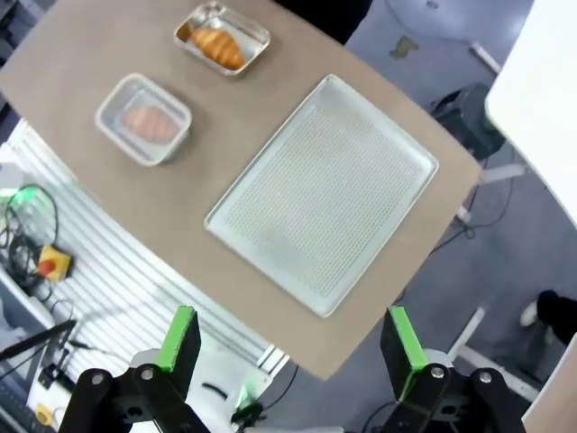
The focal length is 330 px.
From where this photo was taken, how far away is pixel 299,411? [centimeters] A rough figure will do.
150 cm
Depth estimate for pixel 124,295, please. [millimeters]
745 mm
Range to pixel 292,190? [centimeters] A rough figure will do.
63 cm
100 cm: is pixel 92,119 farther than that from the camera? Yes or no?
No
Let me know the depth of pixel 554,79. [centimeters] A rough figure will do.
69 cm
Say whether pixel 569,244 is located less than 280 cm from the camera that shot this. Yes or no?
Yes
